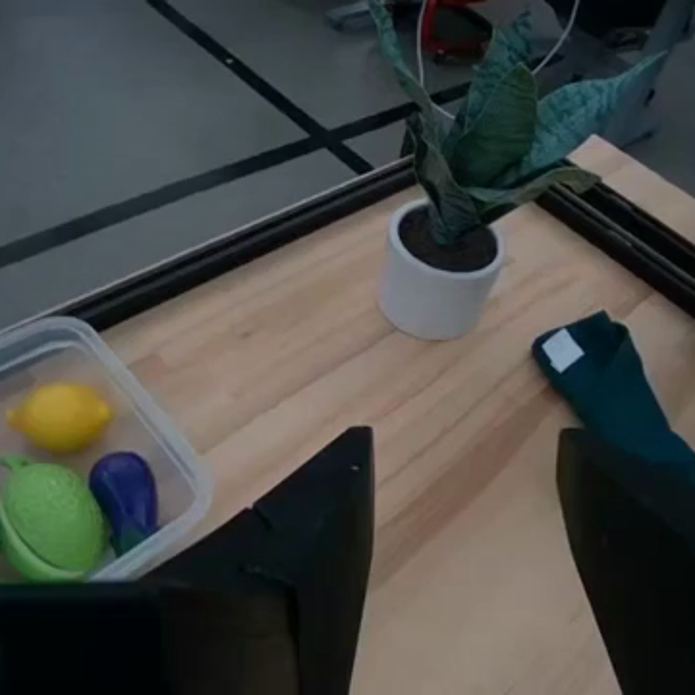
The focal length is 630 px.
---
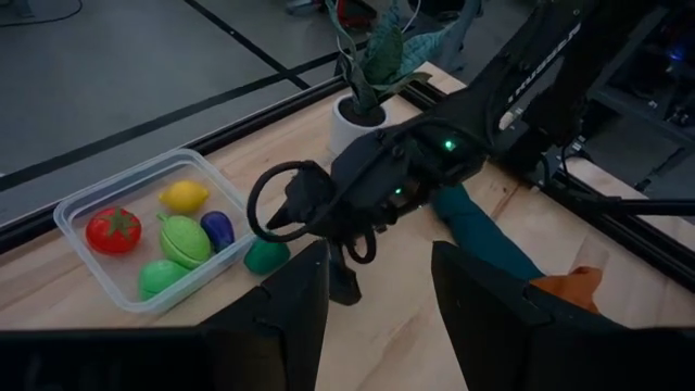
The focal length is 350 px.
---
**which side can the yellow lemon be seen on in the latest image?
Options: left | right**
left

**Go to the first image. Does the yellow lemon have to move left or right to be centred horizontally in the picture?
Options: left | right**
right

